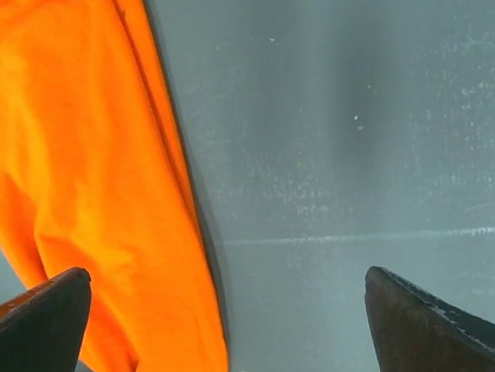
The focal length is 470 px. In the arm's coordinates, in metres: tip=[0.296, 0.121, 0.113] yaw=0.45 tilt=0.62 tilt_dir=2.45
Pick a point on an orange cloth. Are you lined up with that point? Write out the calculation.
Orange cloth: at (10, 34)
Going straight down, the gripper lands at: (284, 195)
Error right in the image ≈ -0.139 m
Error up in the image ≈ 0.078 m
Image right, in the arm's axes = (cos(yaw), sin(yaw)) = (cos(0.45), sin(0.45)) = (0.900, 0.435)
Image up, in the arm's axes = (-sin(yaw), cos(yaw)) = (-0.435, 0.900)
Move = error right × image right + error up × image up = -0.139 × (0.900, 0.435) + 0.078 × (-0.435, 0.900) = (-0.159, 0.010) m
Target = tip + move = (0.296, 0.121) + (-0.159, 0.010) = (0.137, 0.131) m
Length of the move = √((-0.159)² + 0.010²) = 0.159 m
Lined up (within 0.02 m)? 0.159 ≥ 0.02, so no
